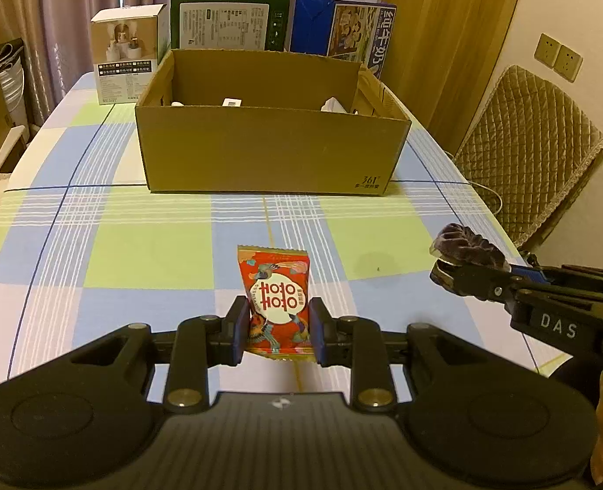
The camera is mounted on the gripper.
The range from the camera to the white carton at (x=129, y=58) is 0.48 meters.
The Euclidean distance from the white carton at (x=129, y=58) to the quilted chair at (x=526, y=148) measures 1.04 meters.
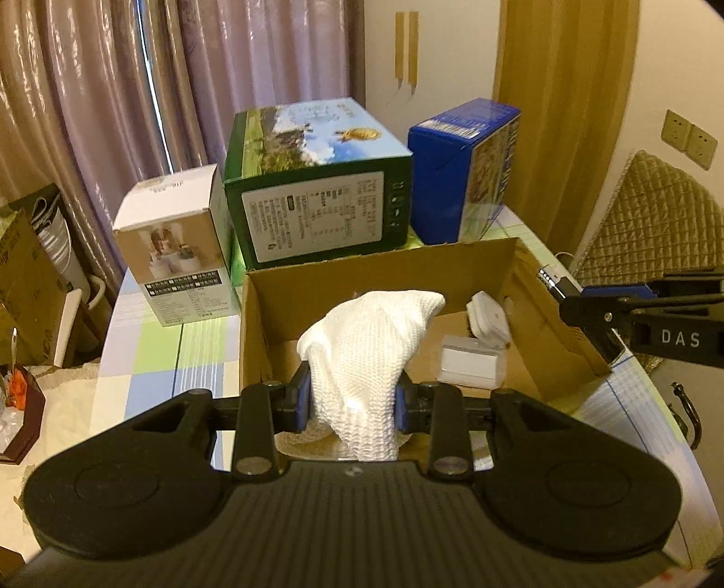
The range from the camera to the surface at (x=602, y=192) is 0.80 meters.
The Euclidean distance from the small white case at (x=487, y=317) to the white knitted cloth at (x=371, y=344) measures 0.31 meters.
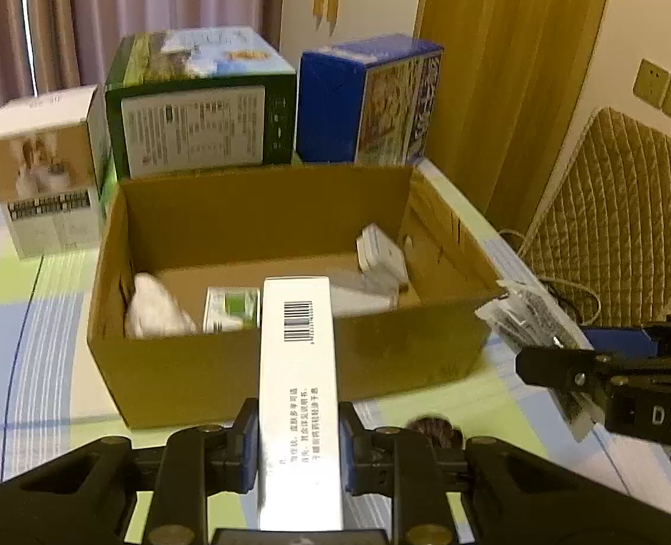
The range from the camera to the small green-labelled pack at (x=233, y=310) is 0.44 meters.
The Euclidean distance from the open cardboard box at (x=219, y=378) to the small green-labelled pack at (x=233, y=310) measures 0.12 meters.
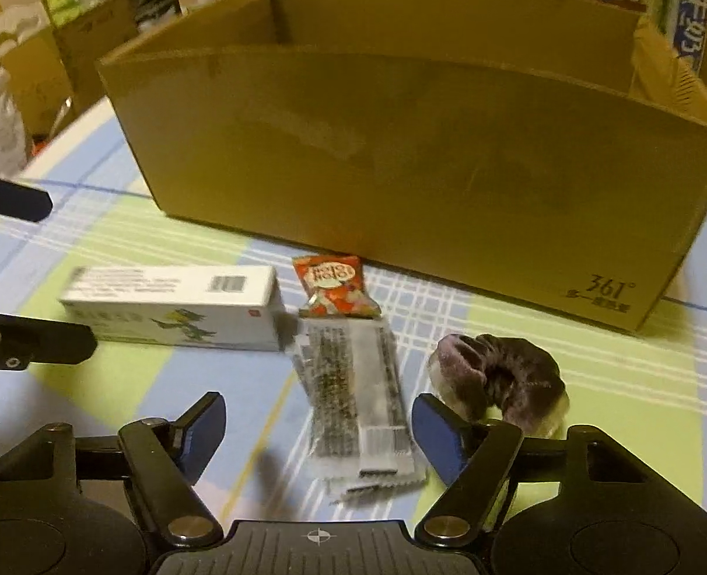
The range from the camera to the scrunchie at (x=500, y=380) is 0.18 meters.
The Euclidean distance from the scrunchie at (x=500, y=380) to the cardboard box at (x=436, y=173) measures 0.10 meters.
